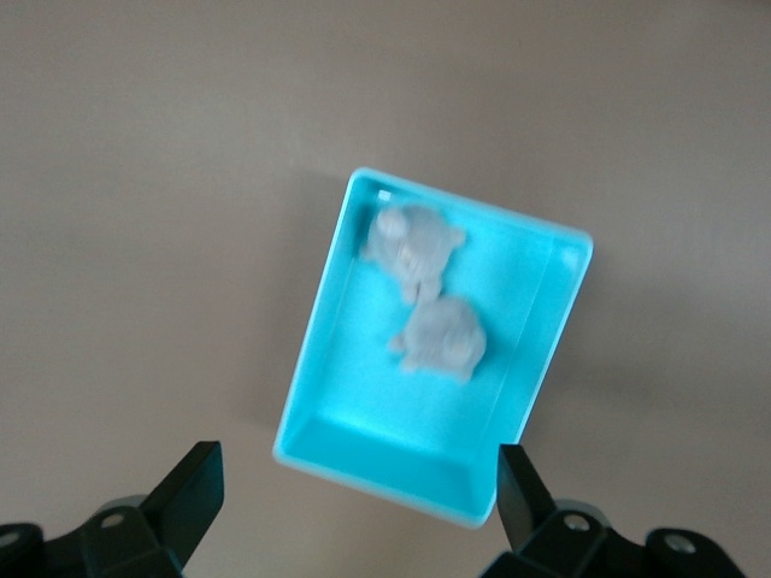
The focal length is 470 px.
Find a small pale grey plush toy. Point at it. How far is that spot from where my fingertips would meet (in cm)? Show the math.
Where the fingertips would meet: pixel (360, 470), depth: about 16.4 cm
Small pale grey plush toy: pixel (411, 241), depth: about 47.9 cm
Ahead = object depth - fingertip depth = 47.9 - 16.4 = 31.5 cm
Right of the fingertips: about 3.3 cm
Down from the fingertips: about -11.6 cm
Distance = sqrt(ahead^2 + right^2 + down^2) = sqrt(31.5^2 + 3.3^2 + (-11.6)^2) = 33.7 cm
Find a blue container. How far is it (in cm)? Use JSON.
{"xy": [411, 438], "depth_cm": 59.8}
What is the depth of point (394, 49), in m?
0.52
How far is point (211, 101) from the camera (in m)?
0.55
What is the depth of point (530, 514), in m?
0.12
